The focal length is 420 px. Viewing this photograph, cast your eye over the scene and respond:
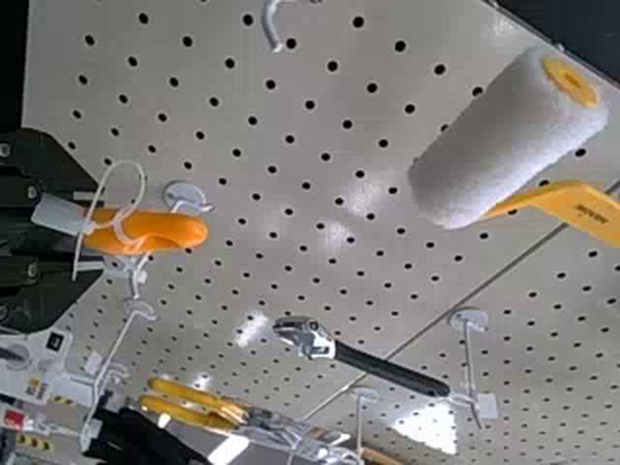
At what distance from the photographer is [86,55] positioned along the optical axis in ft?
0.845

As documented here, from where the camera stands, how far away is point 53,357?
13.84 inches

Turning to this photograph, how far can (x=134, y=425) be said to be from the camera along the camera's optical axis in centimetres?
47.3

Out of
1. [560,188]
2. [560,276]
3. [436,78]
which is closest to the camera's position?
[436,78]

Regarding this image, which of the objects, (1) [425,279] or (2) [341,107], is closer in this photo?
(2) [341,107]

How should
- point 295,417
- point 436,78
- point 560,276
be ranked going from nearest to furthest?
point 436,78, point 560,276, point 295,417

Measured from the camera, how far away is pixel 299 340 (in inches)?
11.66

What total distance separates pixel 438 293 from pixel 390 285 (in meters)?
0.043

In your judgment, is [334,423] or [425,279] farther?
[334,423]

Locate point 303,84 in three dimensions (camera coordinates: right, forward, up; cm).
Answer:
(-0.5, 26.6, 9.4)

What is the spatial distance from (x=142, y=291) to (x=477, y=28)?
35.8cm

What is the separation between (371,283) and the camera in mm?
382

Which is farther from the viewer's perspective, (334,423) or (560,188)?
(334,423)

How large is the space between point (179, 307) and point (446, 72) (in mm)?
322

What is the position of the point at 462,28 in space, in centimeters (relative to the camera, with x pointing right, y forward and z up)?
(8.4, 24.1, 11.5)

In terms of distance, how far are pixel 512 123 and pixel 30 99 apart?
0.994 ft

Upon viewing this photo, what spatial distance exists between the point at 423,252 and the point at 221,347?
0.250 m

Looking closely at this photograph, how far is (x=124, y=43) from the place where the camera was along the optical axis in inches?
9.94

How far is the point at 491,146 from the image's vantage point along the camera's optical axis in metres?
0.174

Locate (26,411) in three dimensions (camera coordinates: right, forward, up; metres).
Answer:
(-0.304, 0.421, -0.193)

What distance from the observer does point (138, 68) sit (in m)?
0.262

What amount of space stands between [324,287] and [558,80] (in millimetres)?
264

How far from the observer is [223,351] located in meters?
0.471
